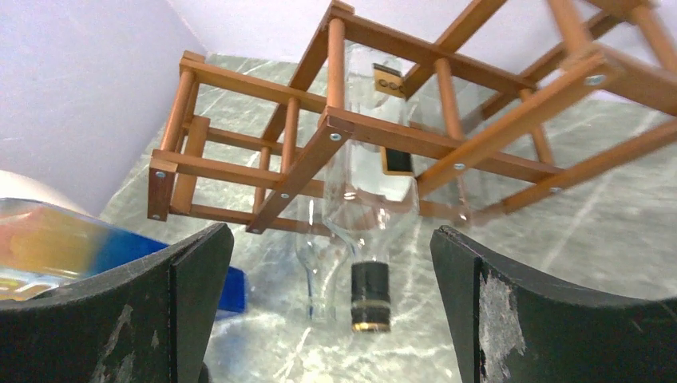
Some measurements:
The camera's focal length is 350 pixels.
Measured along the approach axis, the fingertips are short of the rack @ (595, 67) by 0.087 m.
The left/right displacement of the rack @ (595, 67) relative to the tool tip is 0.140 m to the right.
